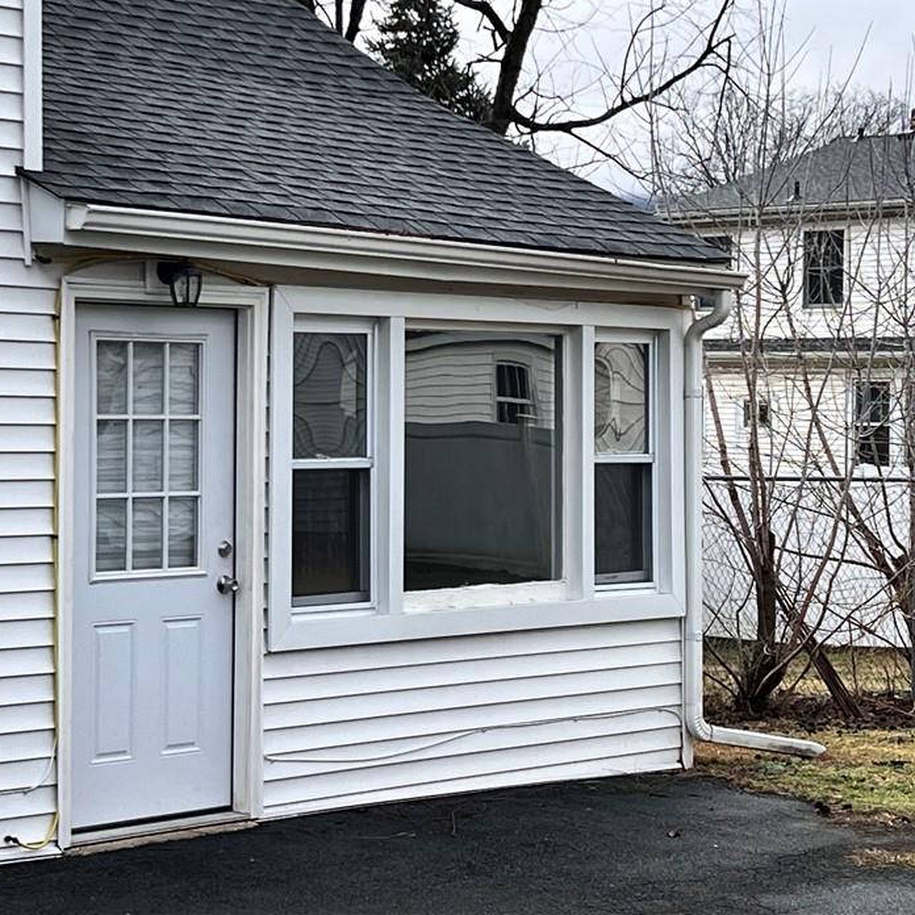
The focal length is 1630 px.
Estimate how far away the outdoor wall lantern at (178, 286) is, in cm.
735.0
